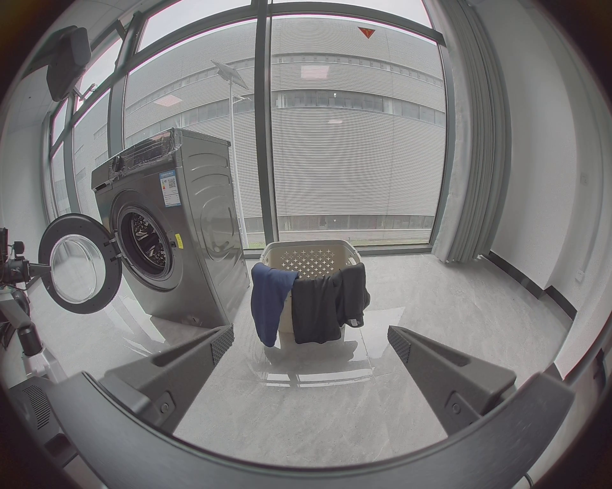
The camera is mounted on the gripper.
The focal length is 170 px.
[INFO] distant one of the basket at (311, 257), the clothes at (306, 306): basket
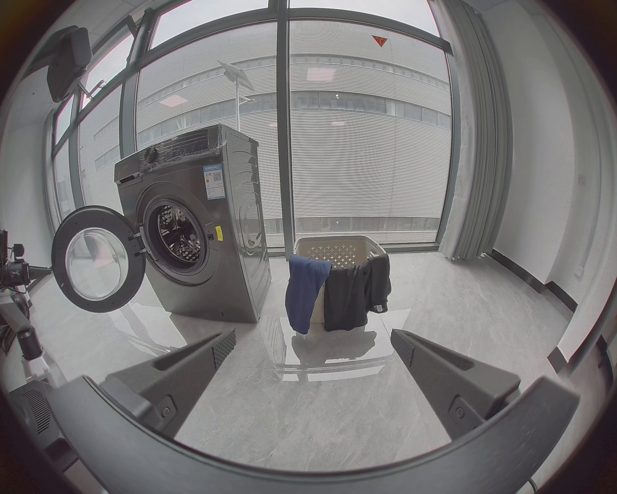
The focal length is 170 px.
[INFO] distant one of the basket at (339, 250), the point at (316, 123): point at (316, 123)
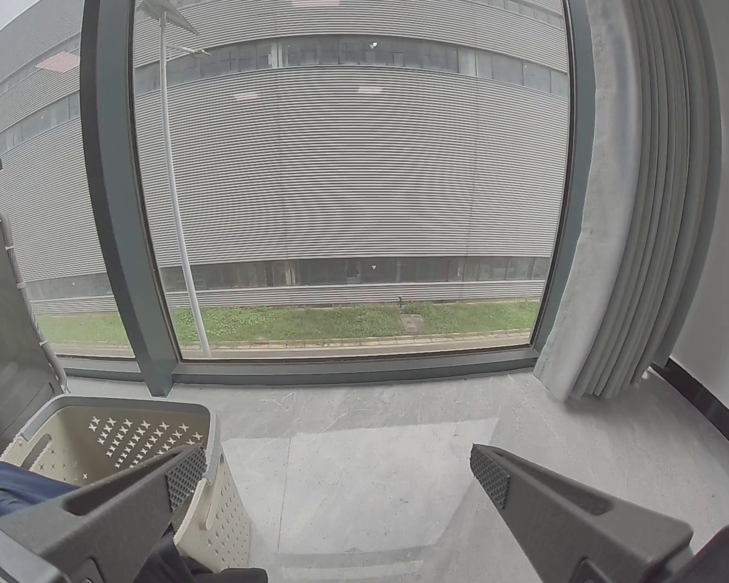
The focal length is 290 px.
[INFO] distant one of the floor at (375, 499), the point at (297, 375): point at (297, 375)
